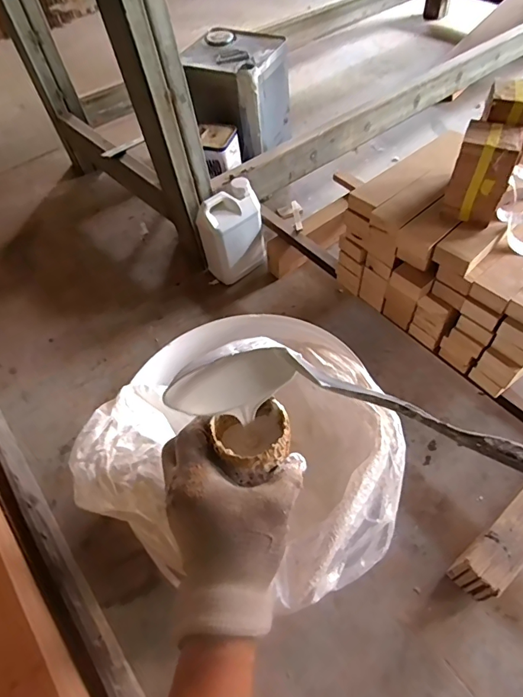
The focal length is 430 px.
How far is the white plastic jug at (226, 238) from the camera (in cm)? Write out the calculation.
Edge pixels: (220, 190), (243, 277)
Physical size ≈ 21.4 cm
Apparent size = sqrt((243 - 220)^2 + (277 - 190)^2) = 90 px
Distance from the camera = focal length * physical size / apparent size = 430 * 21.4 / 90 = 102.2 cm
